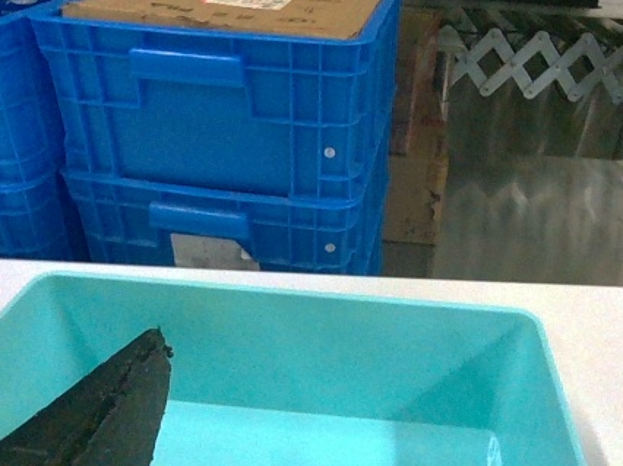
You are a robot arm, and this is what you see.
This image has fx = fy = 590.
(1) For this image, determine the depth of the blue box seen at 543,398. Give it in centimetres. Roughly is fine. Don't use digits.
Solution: thirty centimetres
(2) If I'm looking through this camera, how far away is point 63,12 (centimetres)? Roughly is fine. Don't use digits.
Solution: fifty-six centimetres
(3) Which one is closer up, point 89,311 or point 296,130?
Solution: point 89,311
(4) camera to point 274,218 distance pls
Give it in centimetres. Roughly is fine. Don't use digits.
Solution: fifty-nine centimetres
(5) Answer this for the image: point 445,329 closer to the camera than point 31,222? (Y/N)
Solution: Y
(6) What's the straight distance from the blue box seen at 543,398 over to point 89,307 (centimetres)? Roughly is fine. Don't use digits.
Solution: twenty-eight centimetres
